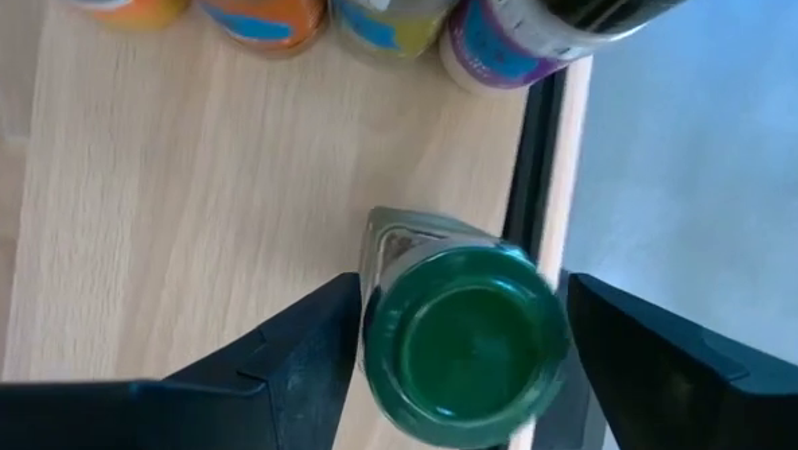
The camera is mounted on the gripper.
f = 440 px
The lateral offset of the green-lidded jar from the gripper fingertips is three millimetres to the left.
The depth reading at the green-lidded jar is eighty-eight millimetres.
